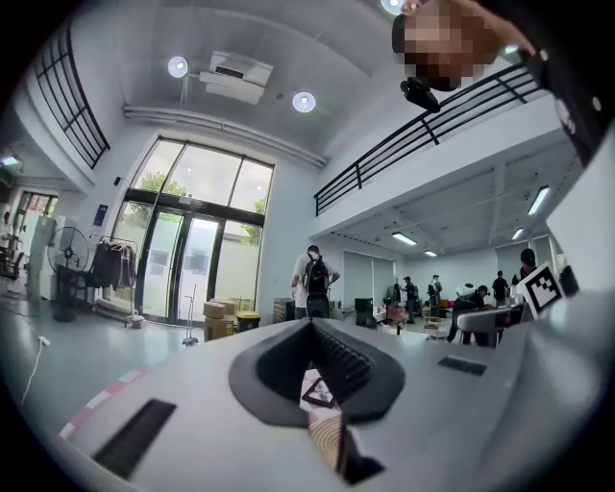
the surface at (253,164) z distance from camera:
361cm
true distance the surface at (357,241) to the surface at (425,138):
342cm
sensor-to-surface at (357,241) distance:
459cm
deeper object, the surface at (332,202) vs the surface at (390,167):
The surface at (332,202)
measured distance the surface at (374,186) to the surface at (332,202):
135cm
the surface at (253,164) distance from the surface at (418,239):
536cm
the surface at (374,186) z distance from camera:
209cm
depth reading for the surface at (418,239):
380cm
